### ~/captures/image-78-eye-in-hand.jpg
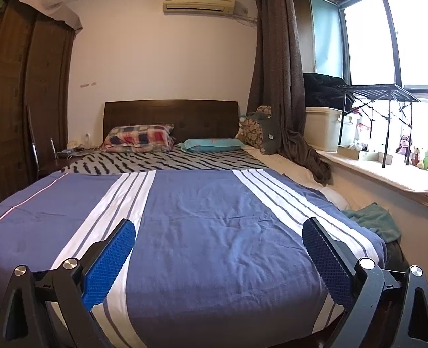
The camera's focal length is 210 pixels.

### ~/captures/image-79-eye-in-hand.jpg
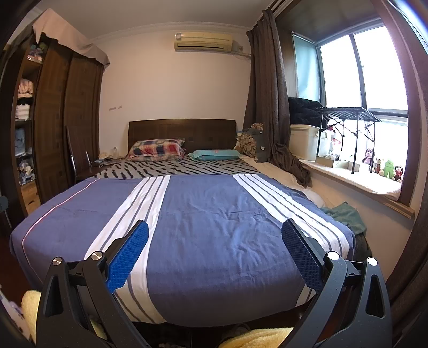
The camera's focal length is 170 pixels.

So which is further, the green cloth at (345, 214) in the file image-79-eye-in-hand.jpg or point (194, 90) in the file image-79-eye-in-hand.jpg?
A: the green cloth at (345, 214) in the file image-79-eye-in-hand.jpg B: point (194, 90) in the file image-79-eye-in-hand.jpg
B: point (194, 90) in the file image-79-eye-in-hand.jpg
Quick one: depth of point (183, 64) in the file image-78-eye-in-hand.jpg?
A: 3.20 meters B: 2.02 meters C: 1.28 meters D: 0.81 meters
B: 2.02 meters
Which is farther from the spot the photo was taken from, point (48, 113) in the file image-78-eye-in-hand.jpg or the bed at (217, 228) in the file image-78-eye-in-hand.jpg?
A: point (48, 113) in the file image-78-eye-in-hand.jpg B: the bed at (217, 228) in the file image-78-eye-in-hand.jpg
A: point (48, 113) in the file image-78-eye-in-hand.jpg
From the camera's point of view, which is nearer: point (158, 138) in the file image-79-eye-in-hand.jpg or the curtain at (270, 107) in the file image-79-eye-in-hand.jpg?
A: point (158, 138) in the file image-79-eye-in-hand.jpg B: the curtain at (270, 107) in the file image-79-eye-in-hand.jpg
B: the curtain at (270, 107) in the file image-79-eye-in-hand.jpg
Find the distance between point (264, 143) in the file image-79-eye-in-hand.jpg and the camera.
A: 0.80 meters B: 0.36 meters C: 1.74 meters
C: 1.74 meters
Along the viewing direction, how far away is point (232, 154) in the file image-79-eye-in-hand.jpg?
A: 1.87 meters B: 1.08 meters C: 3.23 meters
A: 1.87 meters
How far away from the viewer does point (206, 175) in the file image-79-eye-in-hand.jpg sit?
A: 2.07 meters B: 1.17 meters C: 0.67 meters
B: 1.17 meters
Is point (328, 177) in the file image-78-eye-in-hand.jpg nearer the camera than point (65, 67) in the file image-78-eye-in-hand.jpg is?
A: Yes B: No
A: Yes
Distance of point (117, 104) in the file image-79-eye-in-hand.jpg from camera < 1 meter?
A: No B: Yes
A: No
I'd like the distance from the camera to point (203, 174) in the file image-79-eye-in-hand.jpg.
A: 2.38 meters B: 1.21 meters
B: 1.21 meters
